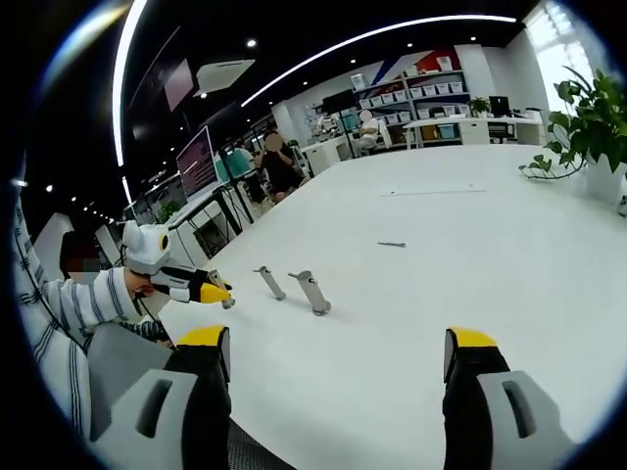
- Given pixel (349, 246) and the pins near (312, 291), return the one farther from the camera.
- pixel (349, 246)
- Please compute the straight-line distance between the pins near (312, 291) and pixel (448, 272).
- 7.2 inches
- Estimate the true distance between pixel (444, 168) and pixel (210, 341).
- 28.7 inches
